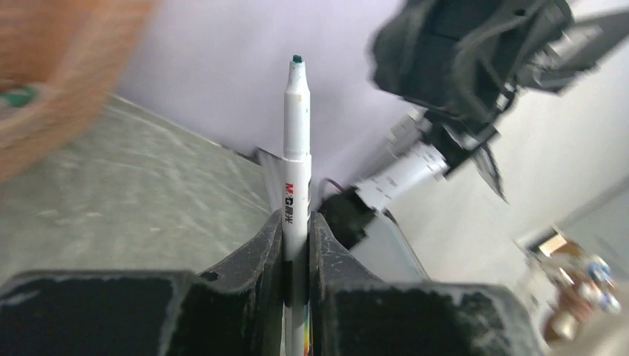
The spot at pixel (x=300, y=17) appears at a camera distance of 0.577 meters.
The spot at pixel (x=244, y=55) appears at a camera distance of 0.596 meters.
The spot at pixel (x=315, y=194) appears at a camera distance of 0.792 meters.
The spot at pixel (x=184, y=123) appears at a camera distance of 0.653 meters.
The spot at pixel (x=589, y=39) appears at a camera distance of 0.649 meters.
